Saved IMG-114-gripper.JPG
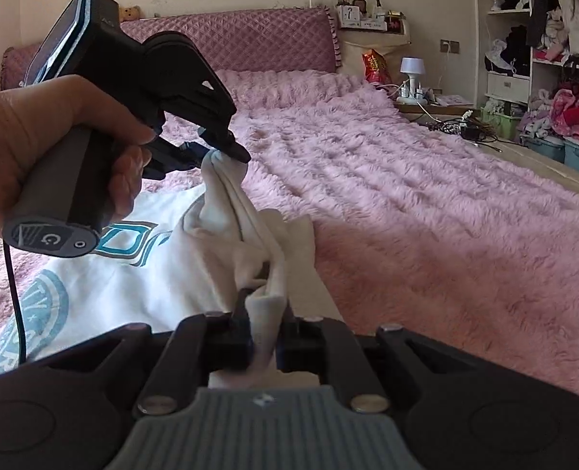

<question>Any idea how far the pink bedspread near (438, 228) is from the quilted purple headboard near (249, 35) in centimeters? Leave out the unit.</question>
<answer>174.1</answer>
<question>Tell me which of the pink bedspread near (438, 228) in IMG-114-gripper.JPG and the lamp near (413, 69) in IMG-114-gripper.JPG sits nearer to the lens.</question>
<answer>pink bedspread</answer>
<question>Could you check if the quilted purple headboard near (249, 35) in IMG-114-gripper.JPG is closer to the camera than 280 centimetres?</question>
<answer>yes</answer>
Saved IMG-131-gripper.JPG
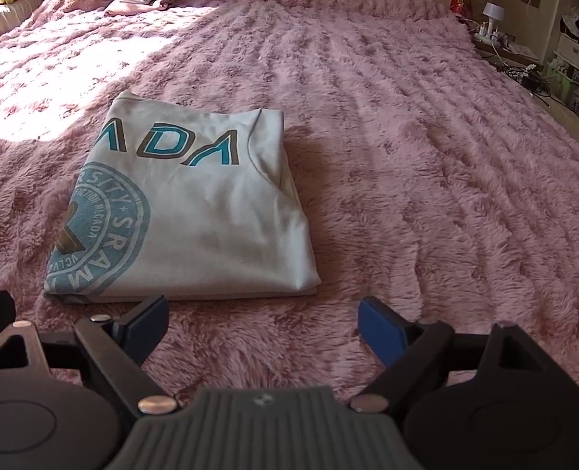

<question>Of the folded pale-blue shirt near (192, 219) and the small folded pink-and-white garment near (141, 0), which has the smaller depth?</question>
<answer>folded pale-blue shirt</answer>
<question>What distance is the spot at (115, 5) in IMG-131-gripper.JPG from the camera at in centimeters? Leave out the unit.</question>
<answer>112.6</answer>
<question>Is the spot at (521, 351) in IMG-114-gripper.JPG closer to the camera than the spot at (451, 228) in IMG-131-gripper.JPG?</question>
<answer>yes</answer>
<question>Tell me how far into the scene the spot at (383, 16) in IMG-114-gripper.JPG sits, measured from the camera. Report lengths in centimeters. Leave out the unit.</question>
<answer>183.6</answer>
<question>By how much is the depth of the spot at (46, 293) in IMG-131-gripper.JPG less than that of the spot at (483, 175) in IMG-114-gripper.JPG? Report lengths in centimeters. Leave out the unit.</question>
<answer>30.3</answer>
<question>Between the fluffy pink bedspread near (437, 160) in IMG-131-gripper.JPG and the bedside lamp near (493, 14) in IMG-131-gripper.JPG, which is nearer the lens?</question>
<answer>fluffy pink bedspread</answer>
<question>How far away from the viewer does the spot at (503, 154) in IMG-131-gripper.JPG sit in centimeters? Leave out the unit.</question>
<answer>53.5</answer>
